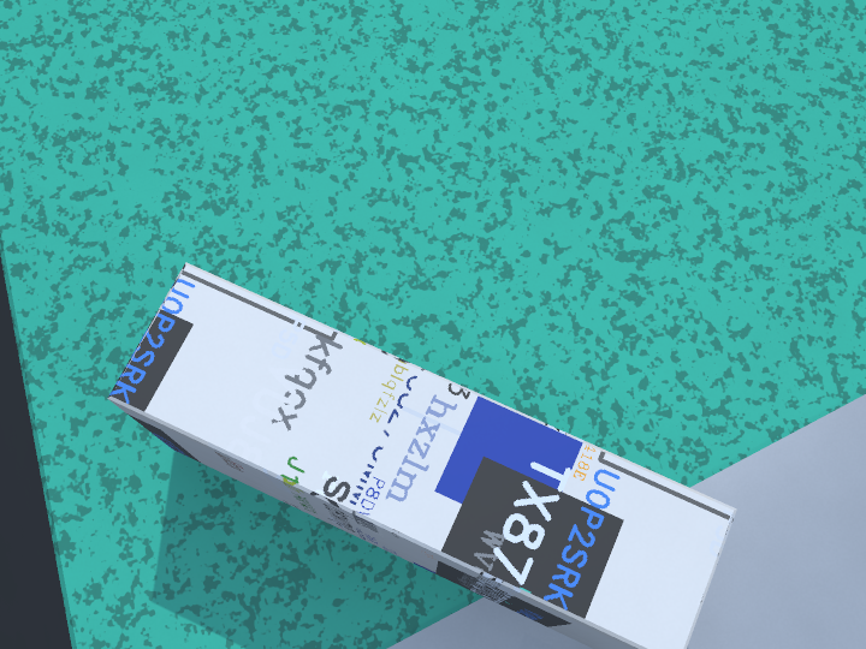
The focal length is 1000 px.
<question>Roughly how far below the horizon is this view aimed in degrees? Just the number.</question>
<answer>72</answer>
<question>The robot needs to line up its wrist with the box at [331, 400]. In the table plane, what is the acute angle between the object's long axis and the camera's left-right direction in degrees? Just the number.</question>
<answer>25</answer>
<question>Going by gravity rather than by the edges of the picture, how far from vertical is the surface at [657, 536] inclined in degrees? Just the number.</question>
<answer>90</answer>
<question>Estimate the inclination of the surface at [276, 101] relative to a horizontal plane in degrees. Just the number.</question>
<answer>0</answer>
